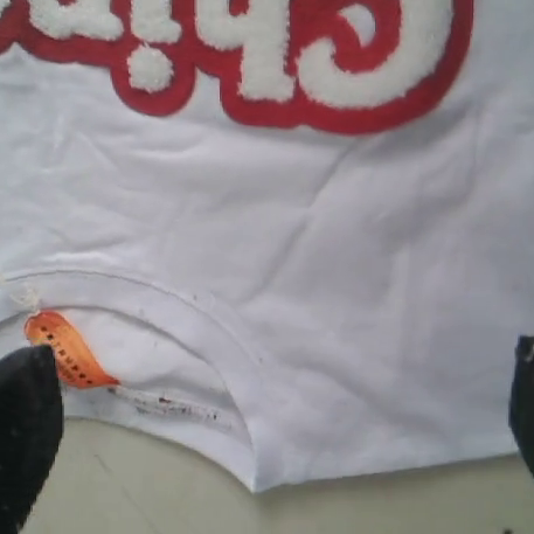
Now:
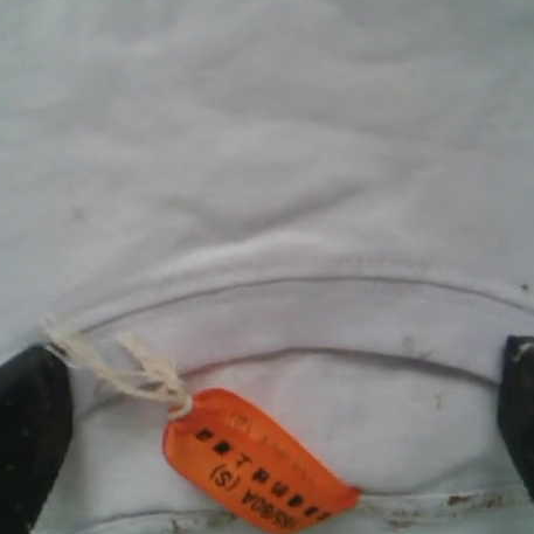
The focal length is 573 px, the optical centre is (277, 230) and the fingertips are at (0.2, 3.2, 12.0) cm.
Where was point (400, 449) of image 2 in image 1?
[135, 363]
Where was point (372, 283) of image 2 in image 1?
[128, 281]
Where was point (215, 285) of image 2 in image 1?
[66, 269]
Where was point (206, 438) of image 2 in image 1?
[44, 330]
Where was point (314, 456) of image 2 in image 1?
[94, 356]
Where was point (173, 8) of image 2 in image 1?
[62, 156]
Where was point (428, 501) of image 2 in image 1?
[150, 397]
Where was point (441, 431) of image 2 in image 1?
[154, 360]
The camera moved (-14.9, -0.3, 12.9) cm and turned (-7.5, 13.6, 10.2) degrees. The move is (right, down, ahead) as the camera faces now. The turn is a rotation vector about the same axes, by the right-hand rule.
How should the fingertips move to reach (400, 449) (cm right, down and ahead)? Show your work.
In image 1: (135, 363)
Lens distortion: small
Without the rotation = (135, 363) rotated by (7.5, -13.6, -10.2) degrees = (7, 331)
Disparity in x = 7 - 400 = -393 px
Pixels from centre = 7 - 277 = -270 px
Depth = (focal length · move right - pixels from centre · move ahead) / disparity = (573 · (-14.9) - (-270) · 12.9) / (-393) = (-8537.7 - (-3483)) / (-393) = -5054.7 / (-393) = 12.9 cm
Right of the camera = (x - centre x) · depth / focal length = (400 - 277) · 12.9 / 573 = 2.8 cm
Down from the camera = (y - centre y) · depth / focal length = (449 - 230) · 12.9 / 573 = 4.9 cm
From the fingertips = (right, down, depth) - fingertips = (2.8, 4.9, 12.9) - (0.2, 3.2, 12.0) = (2.6, 1.7, 0.9) cm
Between the fingers? no
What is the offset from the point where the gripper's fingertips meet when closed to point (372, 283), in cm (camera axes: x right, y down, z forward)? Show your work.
In image 1: (128, 281)
Lens distortion: small
Without the rotation = (128, 281) rotated by (7.5, -13.6, -10.2) degrees = (-22, 248)
Disparity in x = -22 - 372 = -394 px
Pixels from centre = -22 - 277 = -299 px
Depth = (focal length · move right - pixels from centre · move ahead) / disparity = (573 · (-14.9) - (-299) · 12.9) / (-394) = (-8537.7 - (-3857.1)) / (-394) = -4680.6 / (-394) = 11.9 cm
Right of the camera = (x - centre x) · depth / focal length = (372 - 277) · 11.9 / 573 = 2.0 cm
Down from the camera = (y - centre y) · depth / focal length = (283 - 230) · 11.9 / 573 = 1.1 cm
From the fingertips = (right, down, depth) - fingertips = (2.0, 1.1, 11.9) - (0.2, 3.2, 12.0) = (1.8, -2.1, -0.1) cm
Between the fingers? no
